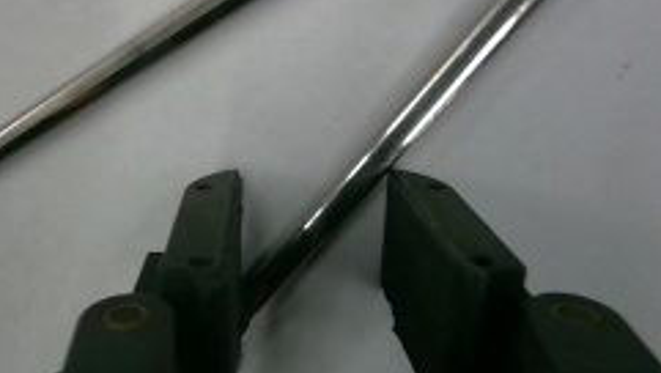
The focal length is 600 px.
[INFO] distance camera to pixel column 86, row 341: 2.3 in.
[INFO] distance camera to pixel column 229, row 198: 3.3 in.
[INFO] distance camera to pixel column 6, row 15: 3.9 in.
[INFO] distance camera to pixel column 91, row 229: 4.2 in.
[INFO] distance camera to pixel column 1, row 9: 3.9 in.
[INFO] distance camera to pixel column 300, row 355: 4.4 in.
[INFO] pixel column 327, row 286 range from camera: 4.4 in.
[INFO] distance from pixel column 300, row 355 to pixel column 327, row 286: 0.6 in.
